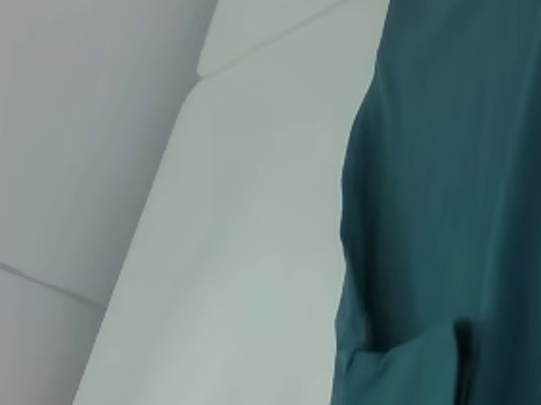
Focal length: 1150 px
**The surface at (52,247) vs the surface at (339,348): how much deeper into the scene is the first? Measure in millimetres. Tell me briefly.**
456 mm behind.

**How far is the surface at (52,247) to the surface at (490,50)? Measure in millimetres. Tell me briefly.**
Close to 549 mm.

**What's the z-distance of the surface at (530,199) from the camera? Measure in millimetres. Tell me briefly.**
Approximately 499 mm.

